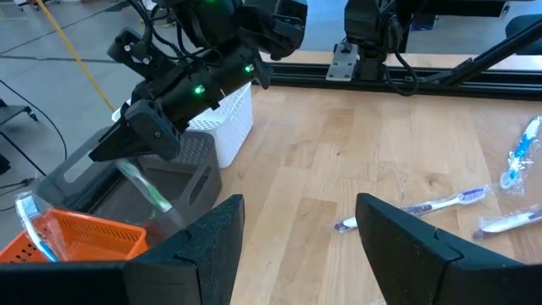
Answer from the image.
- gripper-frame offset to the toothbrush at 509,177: 11.4 in right / 3.5 in down / 8.7 in forward
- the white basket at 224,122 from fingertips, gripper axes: 3.0 in left / 1.2 in down / 10.6 in forward
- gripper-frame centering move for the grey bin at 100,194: 10.7 in left / 5.5 in down
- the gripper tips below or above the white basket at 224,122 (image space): below
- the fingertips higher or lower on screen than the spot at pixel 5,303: higher
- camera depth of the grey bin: 16.1 in
